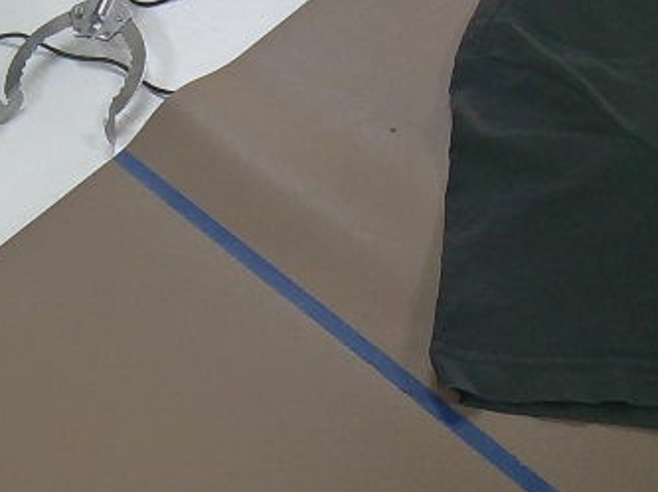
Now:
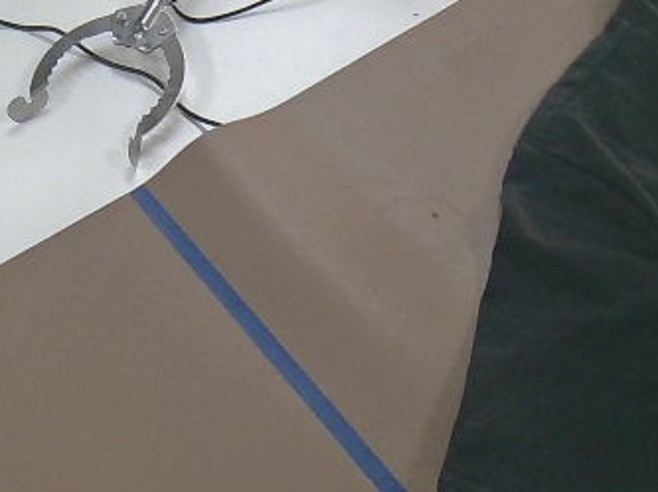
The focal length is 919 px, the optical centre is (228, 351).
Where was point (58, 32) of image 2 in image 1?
[22, 36]
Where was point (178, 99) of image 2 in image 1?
[143, 78]
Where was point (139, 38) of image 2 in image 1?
[98, 28]
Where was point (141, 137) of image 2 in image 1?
[114, 117]
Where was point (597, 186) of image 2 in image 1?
[534, 77]
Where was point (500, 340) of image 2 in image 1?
[467, 225]
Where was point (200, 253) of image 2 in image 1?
[186, 197]
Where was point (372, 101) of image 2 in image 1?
[319, 39]
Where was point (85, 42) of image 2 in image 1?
[49, 41]
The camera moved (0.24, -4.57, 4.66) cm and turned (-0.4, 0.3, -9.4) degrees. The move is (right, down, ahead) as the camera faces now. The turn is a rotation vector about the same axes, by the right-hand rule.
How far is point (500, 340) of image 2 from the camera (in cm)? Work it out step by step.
Match in image 1: (467, 225)
Lens distortion: small
Without the rotation = (467, 225) rotated by (0.4, -0.3, 9.4) degrees = (480, 259)
Parallax in y = 259 - 340 = -81 px
Pixels from centre = 259 - 351 = -92 px
Depth = (focal length × move down - pixels from centre × move ahead) / parallax = (919 × (-4.57) - (-92) × 4.66) / (-81) = (-4199.83 - (-428.72)) / (-81) = -3771.11 / (-81) = 46.6 cm
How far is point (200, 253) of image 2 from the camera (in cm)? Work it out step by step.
Match in image 1: (186, 197)
Lens distortion: small
Without the rotation = (186, 197) rotated by (0.4, -0.3, 9.4) degrees = (207, 185)
Parallax in y = 185 - 253 = -68 px
Pixels from centre = 185 - 351 = -166 px
Depth = (focal length × move down - pixels from centre × move ahead) / parallax = (919 × (-4.57) - (-166) × 4.66) / (-68) = (-4199.83 - (-773.56)) / (-68) = -3426.27 / (-68) = 50.4 cm
